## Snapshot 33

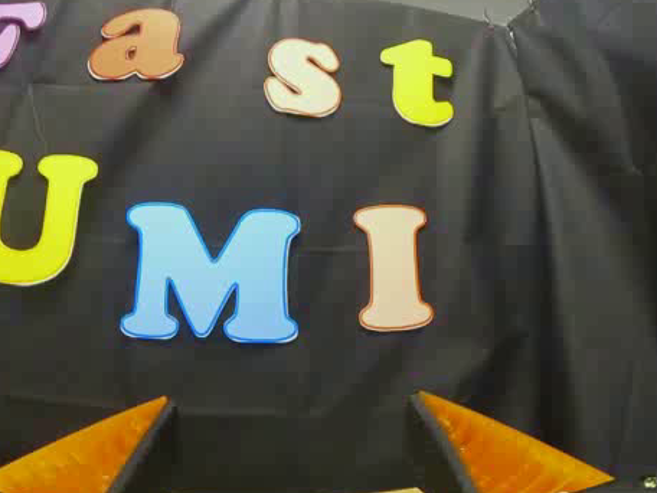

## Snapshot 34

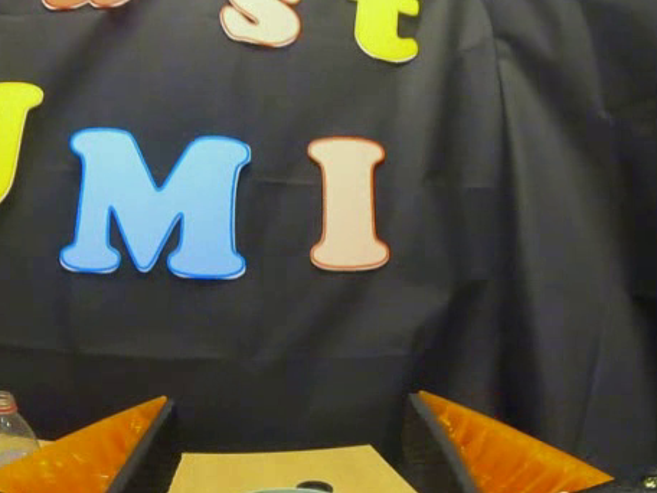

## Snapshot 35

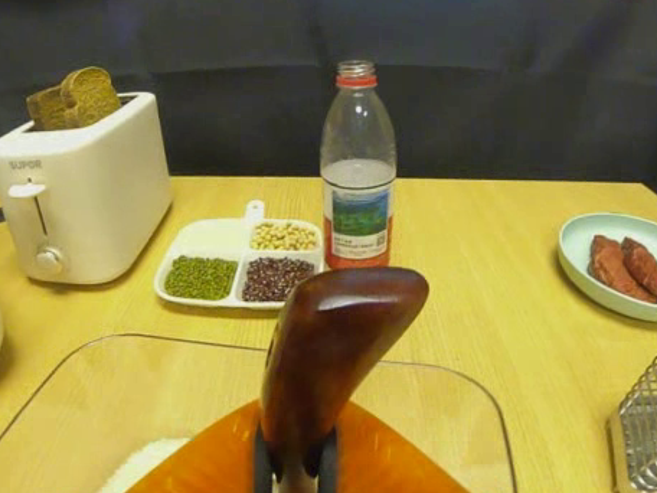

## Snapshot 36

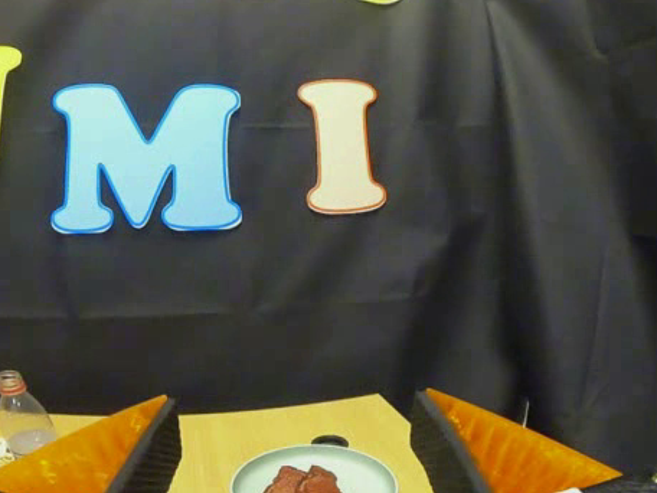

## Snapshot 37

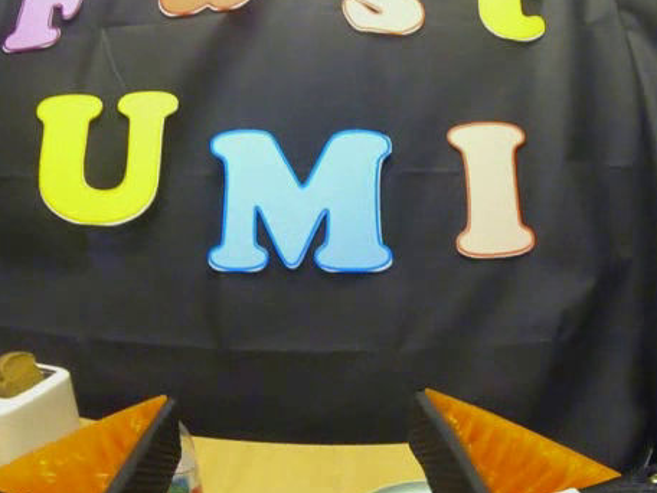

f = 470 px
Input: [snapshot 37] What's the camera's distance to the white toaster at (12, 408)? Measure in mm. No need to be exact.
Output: 499 millimeters
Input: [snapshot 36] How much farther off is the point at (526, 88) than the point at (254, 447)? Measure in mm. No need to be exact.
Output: 292 millimeters
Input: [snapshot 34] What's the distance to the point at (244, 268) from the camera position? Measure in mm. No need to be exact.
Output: 878 millimeters
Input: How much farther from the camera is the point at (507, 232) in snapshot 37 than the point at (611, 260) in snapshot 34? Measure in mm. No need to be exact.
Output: 133 millimeters
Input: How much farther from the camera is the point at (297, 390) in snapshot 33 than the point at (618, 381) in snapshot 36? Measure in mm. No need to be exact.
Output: 202 millimeters
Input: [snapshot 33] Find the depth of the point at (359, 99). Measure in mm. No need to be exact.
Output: 1104 millimeters
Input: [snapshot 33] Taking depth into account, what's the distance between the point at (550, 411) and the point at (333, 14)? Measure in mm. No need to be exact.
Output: 1269 millimeters
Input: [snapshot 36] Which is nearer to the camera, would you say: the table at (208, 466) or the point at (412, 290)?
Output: the table at (208, 466)
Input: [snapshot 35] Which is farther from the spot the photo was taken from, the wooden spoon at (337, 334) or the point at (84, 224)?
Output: the point at (84, 224)
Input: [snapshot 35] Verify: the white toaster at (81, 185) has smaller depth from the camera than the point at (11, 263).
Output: yes
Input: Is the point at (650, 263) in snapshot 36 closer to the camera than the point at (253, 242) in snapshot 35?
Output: no
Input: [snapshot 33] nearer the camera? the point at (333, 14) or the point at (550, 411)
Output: the point at (550, 411)
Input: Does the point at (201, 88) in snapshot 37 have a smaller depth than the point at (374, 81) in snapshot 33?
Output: yes
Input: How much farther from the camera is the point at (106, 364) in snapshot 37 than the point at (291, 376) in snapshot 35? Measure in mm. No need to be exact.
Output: 786 millimeters
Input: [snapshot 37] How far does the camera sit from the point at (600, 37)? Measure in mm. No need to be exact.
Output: 903 millimeters
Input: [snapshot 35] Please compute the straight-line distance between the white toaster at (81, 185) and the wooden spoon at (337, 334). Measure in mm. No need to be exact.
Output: 369 millimeters
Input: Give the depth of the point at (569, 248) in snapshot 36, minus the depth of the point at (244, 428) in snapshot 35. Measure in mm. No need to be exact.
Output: 708 millimeters
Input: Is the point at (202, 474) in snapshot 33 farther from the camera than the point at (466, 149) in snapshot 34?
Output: no
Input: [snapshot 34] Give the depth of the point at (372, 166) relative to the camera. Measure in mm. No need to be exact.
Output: 974 millimeters
